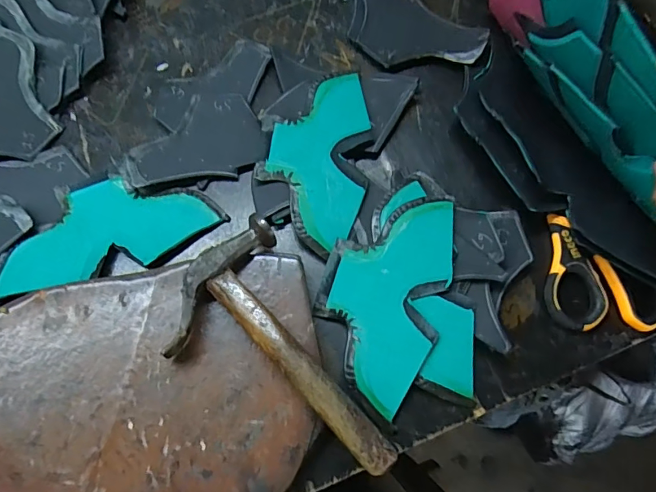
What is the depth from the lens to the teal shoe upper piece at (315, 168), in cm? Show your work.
Opposite edges: (324, 80), (324, 257)
Real size parallel to the image plane: about 14.6 cm
Size in pixels = 257 - 80 = 177 px
Focal length: about 450 px
Distance = focal length * real size / size in pixels = 450 * 14.6 / 177 = 37.1 cm
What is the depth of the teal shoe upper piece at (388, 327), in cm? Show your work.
Opposite edges: (450, 201), (388, 421)
Real size parallel to the image plane: about 17.1 cm
Size in pixels = sqrt((450 - 388)^2 + (421 - 201)^2) = 229 px
Distance = focal length * real size / size in pixels = 450 * 17.1 / 229 = 33.6 cm
